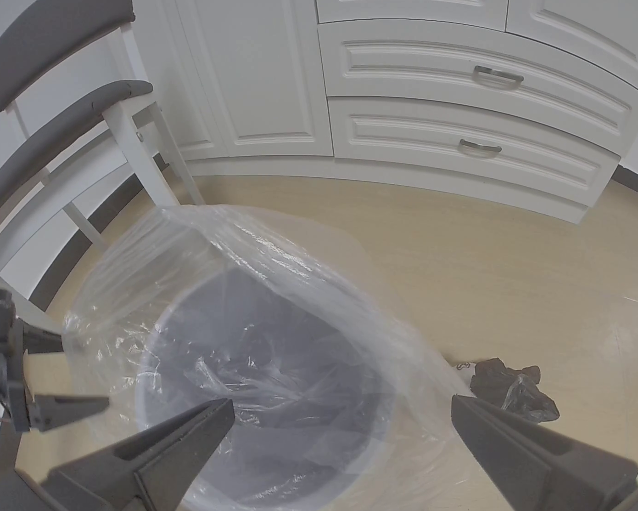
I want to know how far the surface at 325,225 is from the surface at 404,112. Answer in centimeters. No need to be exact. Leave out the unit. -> 35
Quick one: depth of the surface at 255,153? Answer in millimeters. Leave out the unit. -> 786
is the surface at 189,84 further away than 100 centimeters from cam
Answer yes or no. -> no
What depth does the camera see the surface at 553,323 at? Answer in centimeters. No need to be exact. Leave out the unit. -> 34
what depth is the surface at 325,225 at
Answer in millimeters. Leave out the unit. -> 628
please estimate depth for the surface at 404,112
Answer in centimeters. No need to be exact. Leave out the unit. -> 53
